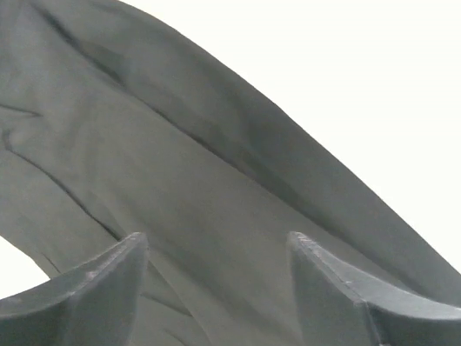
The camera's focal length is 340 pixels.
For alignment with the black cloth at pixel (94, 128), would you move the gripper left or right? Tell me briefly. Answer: To grasp the black cloth at pixel (94, 128), the jaws have to slide left.
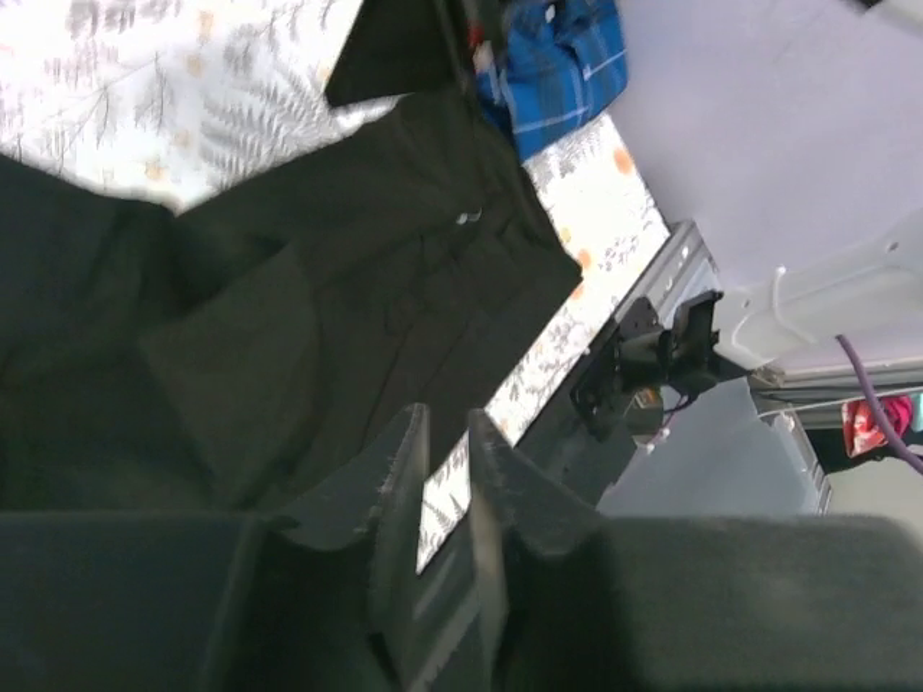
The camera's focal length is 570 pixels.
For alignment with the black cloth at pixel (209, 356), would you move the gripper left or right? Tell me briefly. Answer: To grasp the black cloth at pixel (209, 356), the jaws have to slide left.
